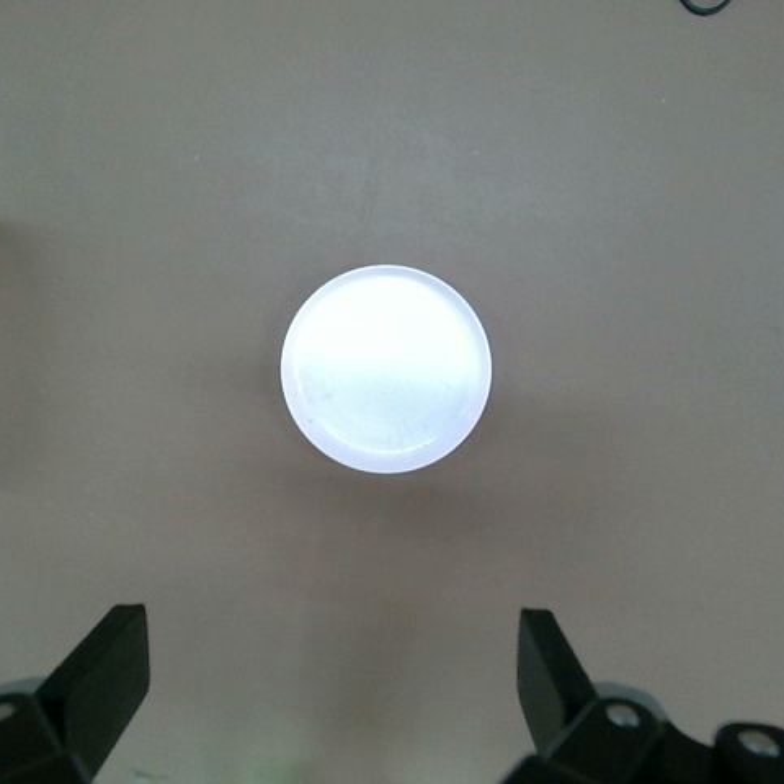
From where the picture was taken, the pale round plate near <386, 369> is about 570 mm away.
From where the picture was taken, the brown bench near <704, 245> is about 544 mm away.
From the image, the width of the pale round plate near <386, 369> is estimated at 187 mm.
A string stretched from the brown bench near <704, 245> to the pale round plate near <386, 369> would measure 297 mm.
